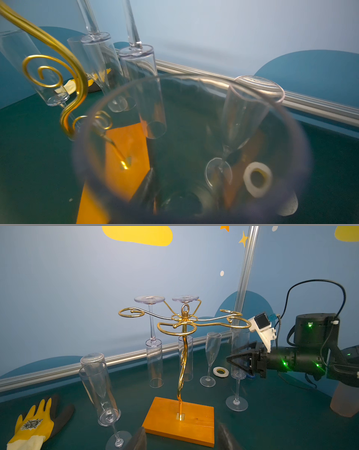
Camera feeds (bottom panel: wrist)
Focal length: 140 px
By how much does the camera's distance to the tape roll near (221,371) exceed its distance to point (241,340)?
11 inches
By how much does the camera's distance to point (232,378) exceed its distance to point (25,442)?
11 inches
By how much does the camera's distance to point (300,411) exceed its distance to point (183,363)?
5 inches
By how much does the camera's distance to point (222,256) exceed its distance to point (337,349)?
19 inches
